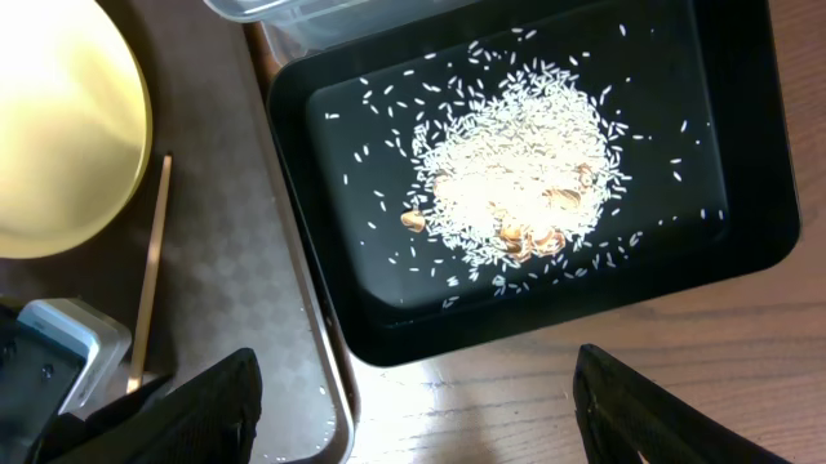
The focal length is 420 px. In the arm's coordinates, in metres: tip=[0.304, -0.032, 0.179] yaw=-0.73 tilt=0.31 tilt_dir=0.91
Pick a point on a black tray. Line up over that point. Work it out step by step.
Black tray: at (698, 65)
Going straight down, the gripper lands at: (416, 247)
Offset right in the image ~ 0.175 m
Offset up in the image ~ 0.119 m
Image right, in the arm's axes = (cos(yaw), sin(yaw)) = (cos(-0.73), sin(-0.73)) = (0.745, -0.667)
Image up, in the arm's axes = (-sin(yaw), cos(yaw)) = (0.667, 0.745)
Move = offset right * image right + offset up * image up = 0.175 * (0.745, -0.667) + 0.119 * (0.667, 0.745) = (0.210, -0.028) m
Goal = tip + move = (0.304, -0.032) + (0.210, -0.028) = (0.514, -0.060) m
Length of the move = sqrt(0.210**2 + (-0.028)**2) = 0.212 m
Lined up before moving (within 0.02 m)? 0.212 >= 0.02, so no
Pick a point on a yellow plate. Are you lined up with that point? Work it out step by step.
Yellow plate: at (75, 114)
Going straight down, the gripper lands at: (416, 247)
Offset right in the image ~ -0.224 m
Offset up in the image ~ 0.087 m
Image right, in the arm's axes = (cos(yaw), sin(yaw)) = (cos(-0.73), sin(-0.73)) = (0.745, -0.667)
Image up, in the arm's axes = (-sin(yaw), cos(yaw)) = (0.667, 0.745)
Move = offset right * image right + offset up * image up = -0.224 * (0.745, -0.667) + 0.087 * (0.667, 0.745) = (-0.109, 0.214) m
Goal = tip + move = (0.304, -0.032) + (-0.109, 0.214) = (0.195, 0.182) m
Length of the move = sqrt((-0.109)**2 + 0.214**2) = 0.240 m
Lined up (within 0.02 m)? 0.240 >= 0.02, so no
